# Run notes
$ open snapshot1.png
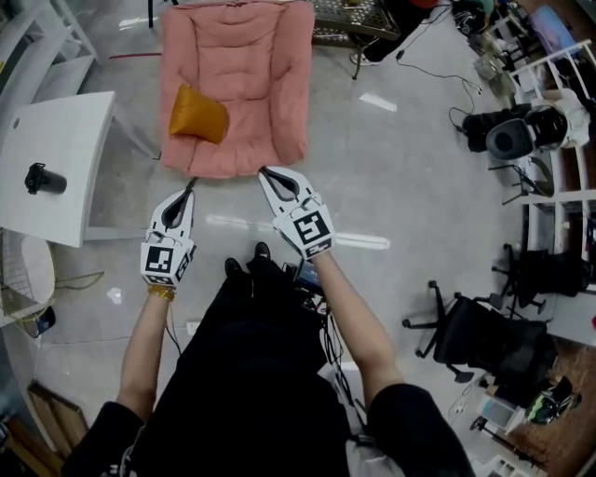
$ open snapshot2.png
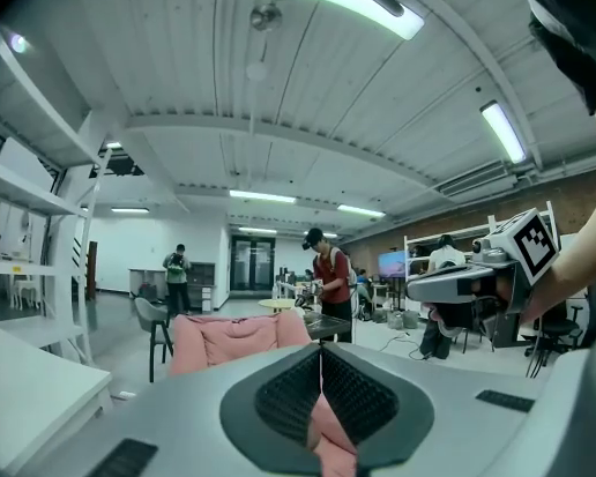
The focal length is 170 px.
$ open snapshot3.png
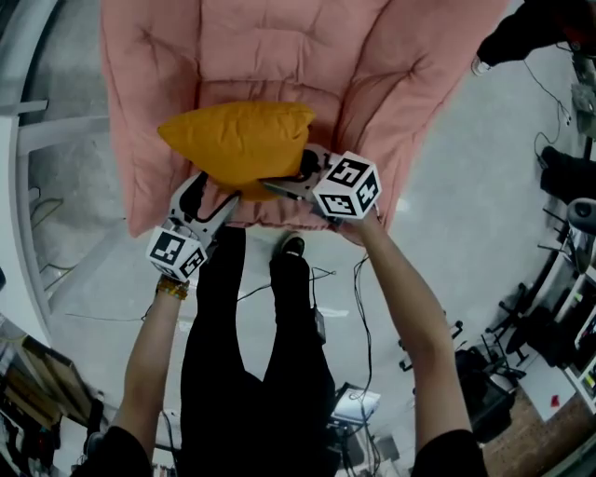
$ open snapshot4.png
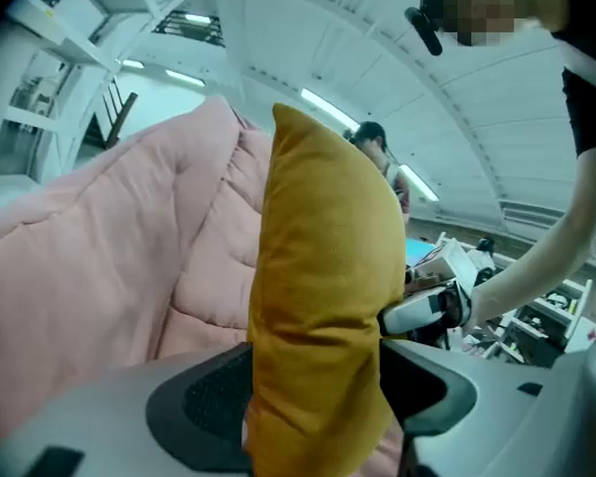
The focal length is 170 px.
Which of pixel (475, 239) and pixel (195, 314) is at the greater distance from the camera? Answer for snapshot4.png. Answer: pixel (475, 239)
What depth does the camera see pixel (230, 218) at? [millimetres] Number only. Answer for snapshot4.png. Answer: 388
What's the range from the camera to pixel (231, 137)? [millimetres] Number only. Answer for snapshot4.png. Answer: 391
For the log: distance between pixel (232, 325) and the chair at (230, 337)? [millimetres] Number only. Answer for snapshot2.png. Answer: 61
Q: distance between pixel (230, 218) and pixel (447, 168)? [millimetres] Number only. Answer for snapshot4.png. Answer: 4035
